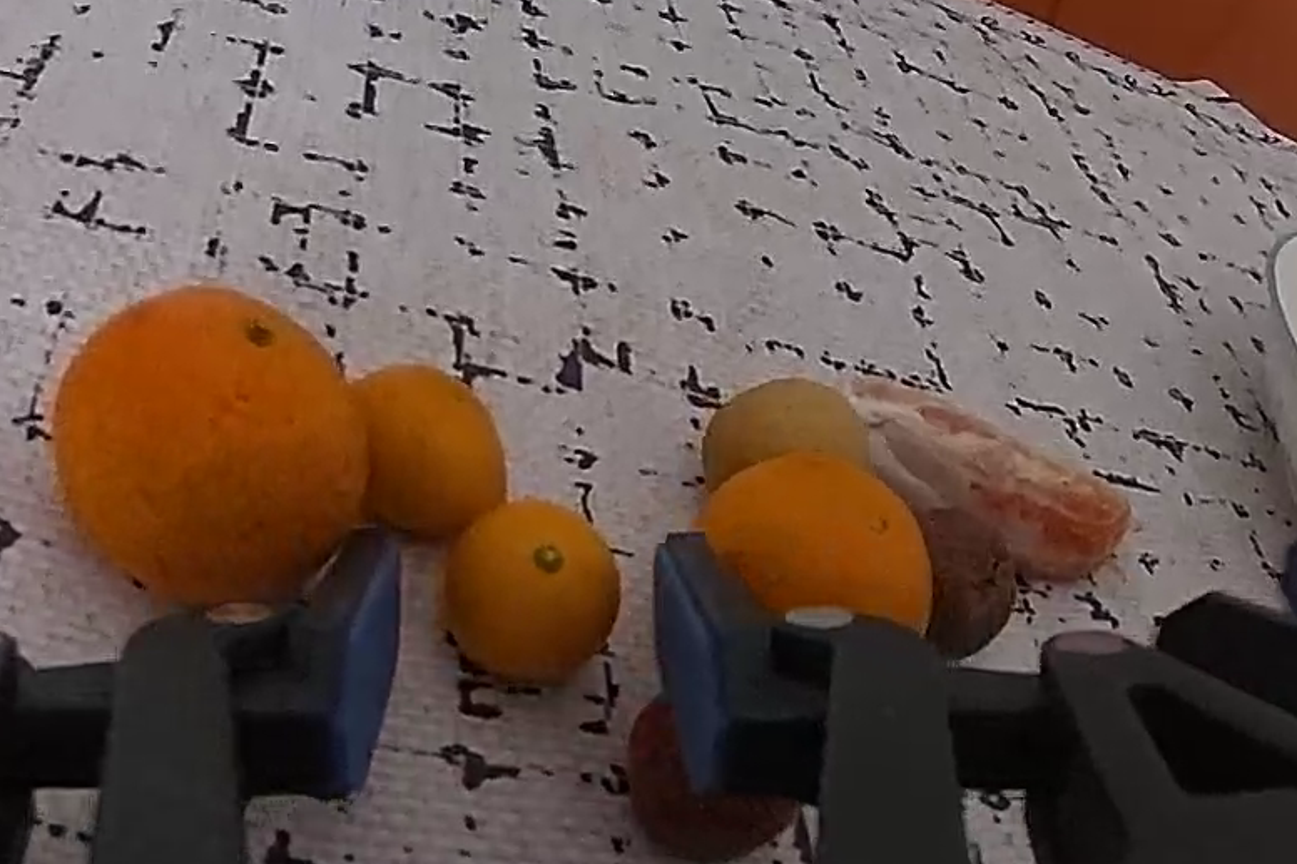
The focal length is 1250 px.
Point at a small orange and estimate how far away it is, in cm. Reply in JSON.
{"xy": [534, 592], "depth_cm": 15.5}
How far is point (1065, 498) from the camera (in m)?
0.21
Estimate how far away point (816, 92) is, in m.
0.35
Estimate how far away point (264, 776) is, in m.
0.09
